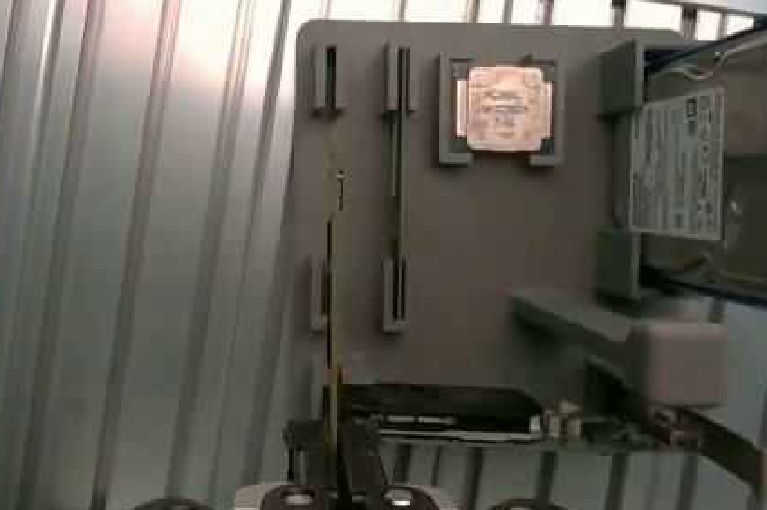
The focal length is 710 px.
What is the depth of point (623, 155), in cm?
36.0
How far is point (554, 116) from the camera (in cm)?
36.5
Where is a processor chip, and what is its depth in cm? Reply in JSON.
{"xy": [508, 98], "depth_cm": 36.2}
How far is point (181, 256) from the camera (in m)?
0.380
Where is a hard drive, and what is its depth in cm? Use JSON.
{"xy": [740, 150], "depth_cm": 26.9}
